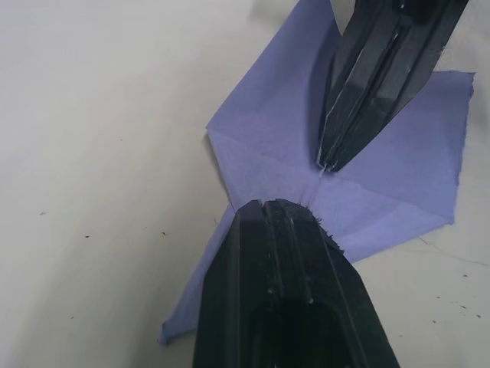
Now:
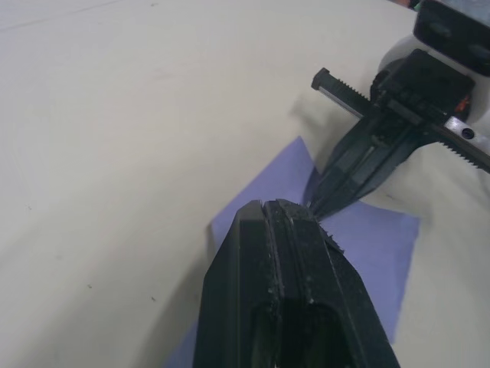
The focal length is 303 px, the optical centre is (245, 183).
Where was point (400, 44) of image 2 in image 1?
out of view
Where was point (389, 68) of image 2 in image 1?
out of view
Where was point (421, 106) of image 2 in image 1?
out of view
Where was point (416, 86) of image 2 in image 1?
out of view
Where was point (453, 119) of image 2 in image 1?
out of view
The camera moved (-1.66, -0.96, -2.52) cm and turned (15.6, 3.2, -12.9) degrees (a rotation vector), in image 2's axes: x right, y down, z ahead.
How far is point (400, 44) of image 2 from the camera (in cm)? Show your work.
Same point in image 1: out of view, so can't triangulate
Depth by eye ≈ 17.0 cm
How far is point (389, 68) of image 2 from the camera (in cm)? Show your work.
Same point in image 1: out of view, so can't triangulate
Depth by eye ≈ 16.3 cm
